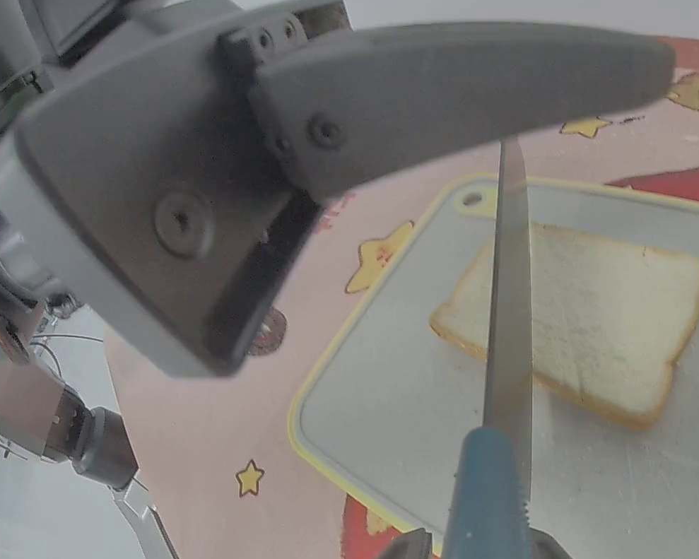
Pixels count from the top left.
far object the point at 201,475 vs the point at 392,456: the point at 201,475
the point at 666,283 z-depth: 11.2 centimeters
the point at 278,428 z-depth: 19.7 centimeters
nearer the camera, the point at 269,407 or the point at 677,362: the point at 677,362
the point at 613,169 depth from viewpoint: 18.1 centimeters
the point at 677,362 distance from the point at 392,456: 12.5 centimeters
